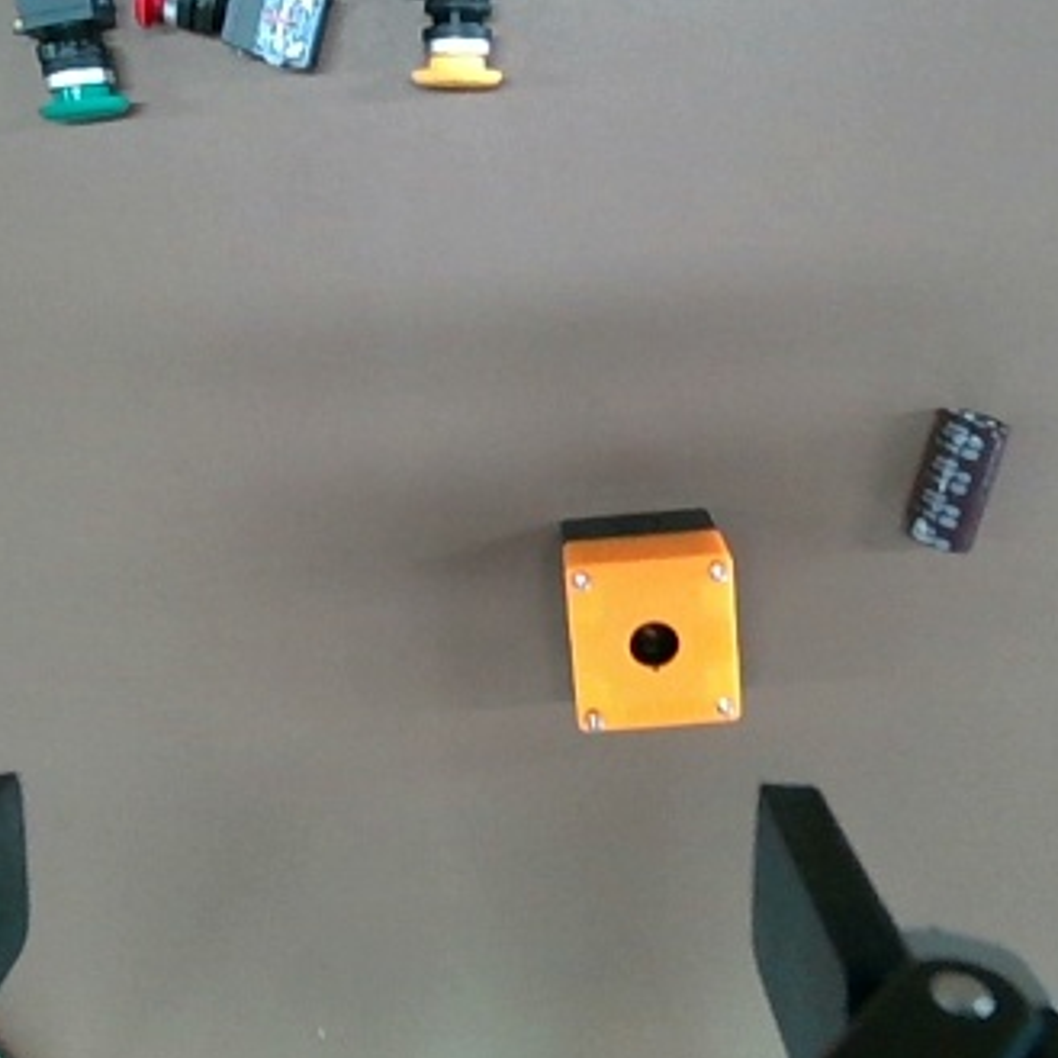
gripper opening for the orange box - 7.1 cm.
